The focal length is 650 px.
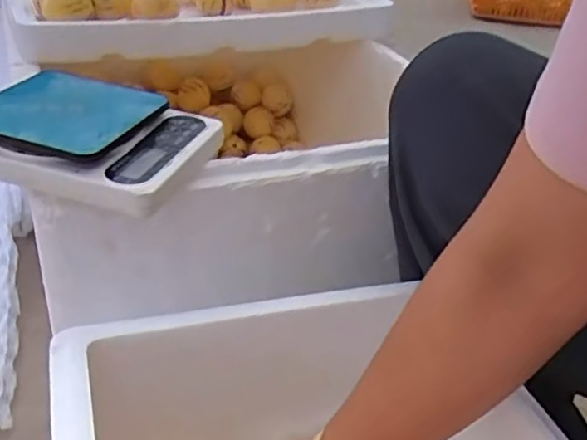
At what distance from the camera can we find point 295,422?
20.74 inches

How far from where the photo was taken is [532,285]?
338mm

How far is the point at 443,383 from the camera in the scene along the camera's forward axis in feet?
1.20

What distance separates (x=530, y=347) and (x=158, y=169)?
0.27m

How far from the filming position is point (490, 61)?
475 millimetres

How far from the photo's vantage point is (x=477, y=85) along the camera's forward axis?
1.536 ft

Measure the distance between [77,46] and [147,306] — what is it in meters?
0.29

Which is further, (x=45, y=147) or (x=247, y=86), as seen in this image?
(x=247, y=86)

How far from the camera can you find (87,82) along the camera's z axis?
21.07 inches

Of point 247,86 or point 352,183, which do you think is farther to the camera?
point 247,86

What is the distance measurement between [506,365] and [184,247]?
0.871 feet

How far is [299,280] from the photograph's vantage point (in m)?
0.60

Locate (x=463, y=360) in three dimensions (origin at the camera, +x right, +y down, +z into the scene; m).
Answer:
(0.093, 0.077, 0.359)

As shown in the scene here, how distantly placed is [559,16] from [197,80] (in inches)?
63.61

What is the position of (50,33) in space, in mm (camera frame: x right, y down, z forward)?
(-241, -185, 631)

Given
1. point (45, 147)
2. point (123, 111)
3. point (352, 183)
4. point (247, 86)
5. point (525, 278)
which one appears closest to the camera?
point (525, 278)

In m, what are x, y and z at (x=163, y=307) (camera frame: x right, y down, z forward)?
(-0.110, 0.075, 0.548)

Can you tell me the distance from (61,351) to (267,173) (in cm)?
21.0

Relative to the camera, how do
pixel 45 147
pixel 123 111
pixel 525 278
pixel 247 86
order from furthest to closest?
pixel 247 86
pixel 123 111
pixel 45 147
pixel 525 278

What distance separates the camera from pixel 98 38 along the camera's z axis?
25.98 inches

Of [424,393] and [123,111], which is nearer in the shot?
[424,393]

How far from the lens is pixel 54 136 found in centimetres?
44.6
